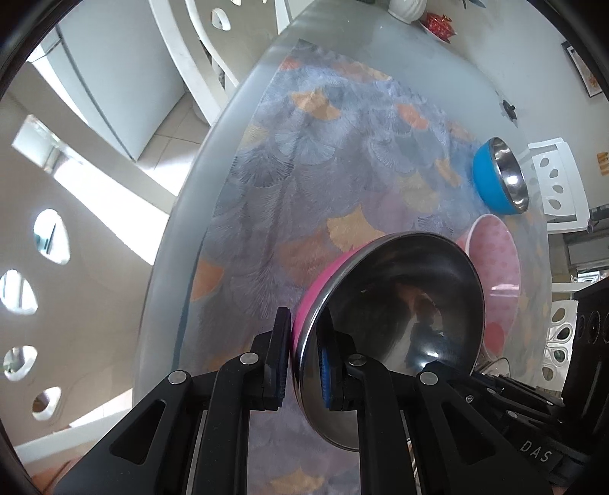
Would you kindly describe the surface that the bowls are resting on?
They are on a table covered with a greyish cloth that has a fan-shaped leaf pattern in orange and yellow.

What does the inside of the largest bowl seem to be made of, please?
It seems to be made of shiny metal, probably stainless steel.

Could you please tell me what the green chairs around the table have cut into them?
The chairs are white, with rounded holes.

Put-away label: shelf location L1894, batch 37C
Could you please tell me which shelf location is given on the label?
The shelf location given is L1894.

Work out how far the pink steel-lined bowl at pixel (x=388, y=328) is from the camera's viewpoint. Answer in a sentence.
The depth is 14.3cm.

